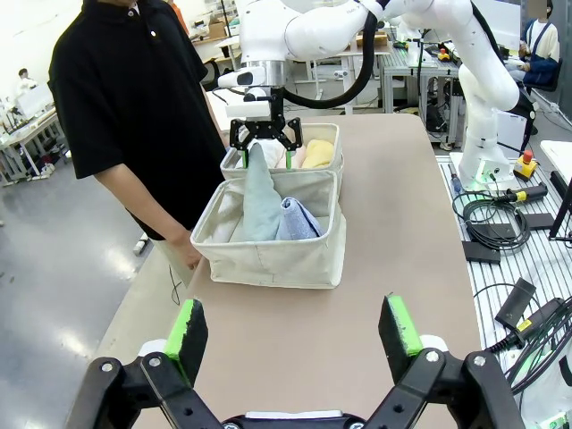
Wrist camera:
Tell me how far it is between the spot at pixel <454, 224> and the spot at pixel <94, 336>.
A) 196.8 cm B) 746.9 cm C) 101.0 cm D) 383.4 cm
A
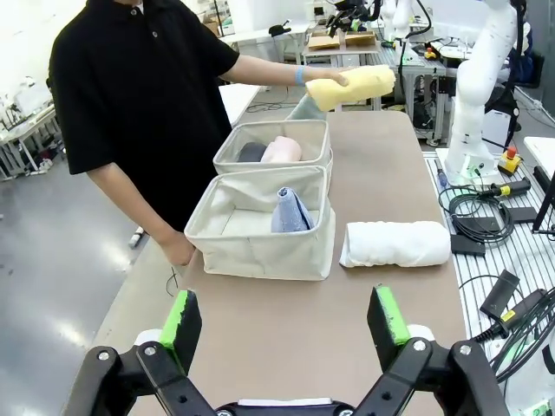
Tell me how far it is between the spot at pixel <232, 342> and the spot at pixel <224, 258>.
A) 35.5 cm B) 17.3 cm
B
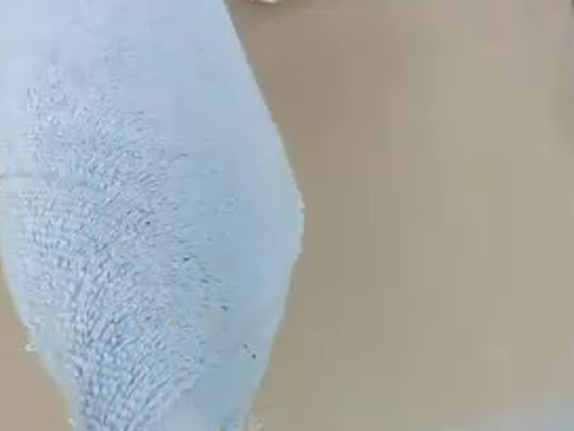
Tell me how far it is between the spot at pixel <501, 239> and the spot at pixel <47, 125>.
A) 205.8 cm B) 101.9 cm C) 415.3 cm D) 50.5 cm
D
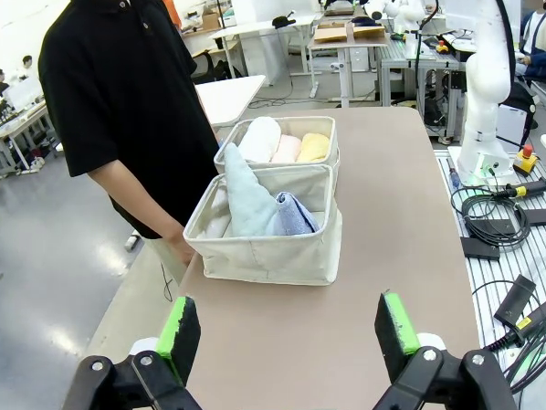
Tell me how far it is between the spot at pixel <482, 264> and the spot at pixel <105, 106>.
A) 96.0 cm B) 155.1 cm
A
